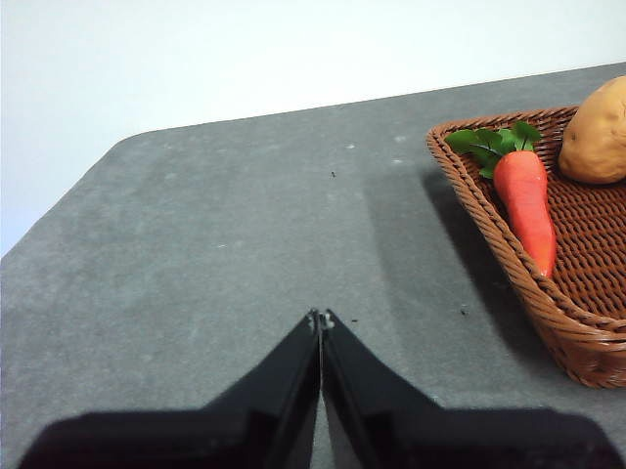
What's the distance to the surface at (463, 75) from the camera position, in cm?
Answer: 75.1 cm
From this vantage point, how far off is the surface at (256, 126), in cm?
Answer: 71.8 cm
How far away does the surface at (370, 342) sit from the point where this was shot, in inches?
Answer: 11.3 in
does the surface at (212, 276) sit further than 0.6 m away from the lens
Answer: no
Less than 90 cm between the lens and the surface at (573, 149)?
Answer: yes
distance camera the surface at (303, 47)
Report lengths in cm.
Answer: 71.6 cm
